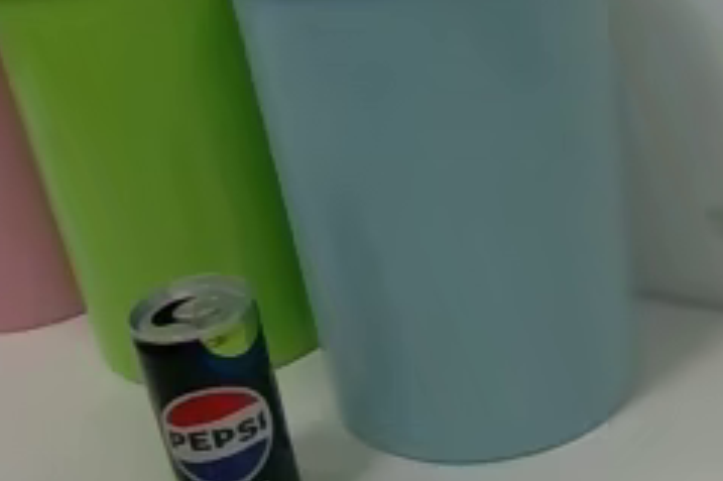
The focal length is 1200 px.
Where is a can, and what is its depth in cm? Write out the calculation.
Pixel: (207, 370)
Edges: (161, 424), (275, 393)
Size in the image = sqrt((275 - 161)^2 + (424 - 393)^2) = 118 px
True size: about 4.7 cm
Depth = focal length * true size / size in the image = 1200 * 4.7 / 118 = 47.8 cm
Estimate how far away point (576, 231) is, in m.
0.49
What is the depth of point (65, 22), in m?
0.54
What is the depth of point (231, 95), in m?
0.56
